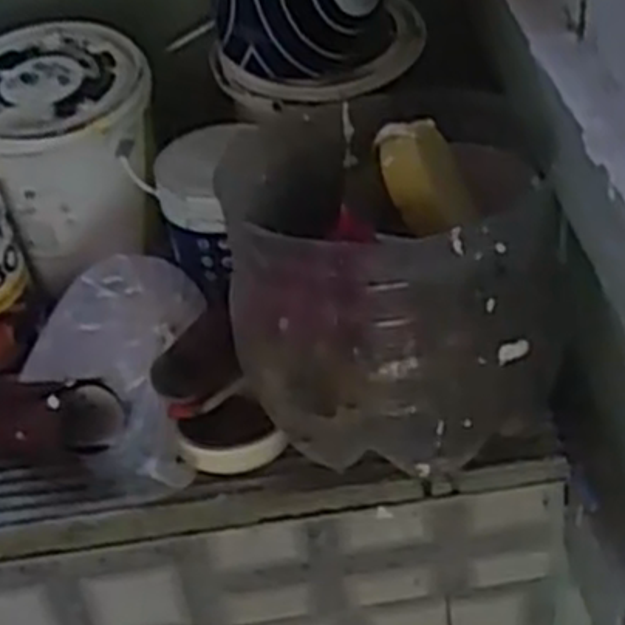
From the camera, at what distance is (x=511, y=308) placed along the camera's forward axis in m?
0.755

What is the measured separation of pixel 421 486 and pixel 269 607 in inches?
6.51

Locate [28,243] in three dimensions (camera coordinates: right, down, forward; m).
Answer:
(-0.238, -0.058, 0.966)

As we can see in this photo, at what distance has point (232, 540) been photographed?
0.855 meters

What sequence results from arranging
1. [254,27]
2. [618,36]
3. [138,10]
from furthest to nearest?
[138,10], [254,27], [618,36]

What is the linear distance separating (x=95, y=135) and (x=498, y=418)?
0.386 meters

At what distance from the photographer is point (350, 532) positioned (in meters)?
0.862

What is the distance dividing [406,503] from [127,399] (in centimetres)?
22.4

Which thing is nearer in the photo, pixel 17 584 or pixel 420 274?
pixel 420 274

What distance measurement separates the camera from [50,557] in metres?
0.846

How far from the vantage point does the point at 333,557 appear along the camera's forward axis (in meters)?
0.878

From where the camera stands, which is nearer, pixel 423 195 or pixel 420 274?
pixel 420 274

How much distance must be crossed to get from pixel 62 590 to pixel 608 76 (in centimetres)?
54.4

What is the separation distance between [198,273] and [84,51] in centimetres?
21.6

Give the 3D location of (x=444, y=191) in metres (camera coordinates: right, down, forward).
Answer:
(0.092, -0.085, 0.787)

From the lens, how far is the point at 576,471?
85.7 cm

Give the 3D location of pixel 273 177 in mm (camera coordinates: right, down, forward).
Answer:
(-29, -101, 853)

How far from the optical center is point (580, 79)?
0.775 m

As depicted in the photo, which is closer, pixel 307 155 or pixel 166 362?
pixel 166 362

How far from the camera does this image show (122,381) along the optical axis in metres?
0.863

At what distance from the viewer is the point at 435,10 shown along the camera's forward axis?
3.175ft

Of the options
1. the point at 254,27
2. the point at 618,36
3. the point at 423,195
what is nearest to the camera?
the point at 618,36

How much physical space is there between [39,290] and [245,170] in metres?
0.251
